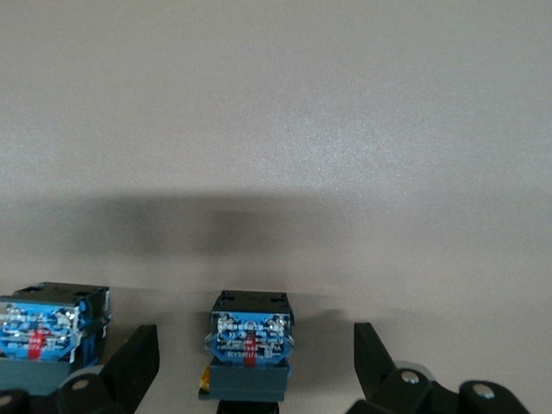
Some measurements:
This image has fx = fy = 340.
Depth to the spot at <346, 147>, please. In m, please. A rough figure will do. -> about 0.16 m
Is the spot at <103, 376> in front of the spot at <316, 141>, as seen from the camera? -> yes
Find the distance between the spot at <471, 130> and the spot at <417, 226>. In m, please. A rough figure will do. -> about 0.05 m
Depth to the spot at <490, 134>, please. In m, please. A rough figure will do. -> about 0.16 m
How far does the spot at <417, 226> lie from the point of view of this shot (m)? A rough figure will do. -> about 0.16 m
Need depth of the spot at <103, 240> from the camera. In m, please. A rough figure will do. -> about 0.16 m
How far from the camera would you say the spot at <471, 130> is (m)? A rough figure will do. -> about 0.16 m
